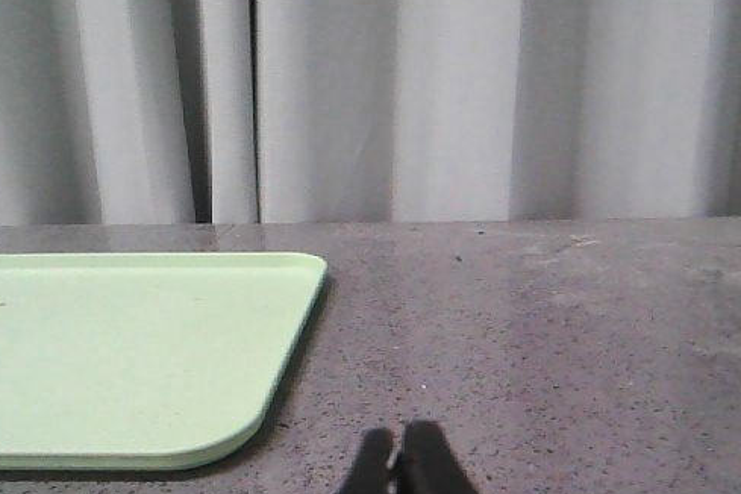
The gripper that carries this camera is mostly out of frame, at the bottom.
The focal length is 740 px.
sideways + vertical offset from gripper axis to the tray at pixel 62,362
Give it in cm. 18.4 cm left, then 11.3 cm down
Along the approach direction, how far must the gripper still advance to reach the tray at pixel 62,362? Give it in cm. 26.1 cm
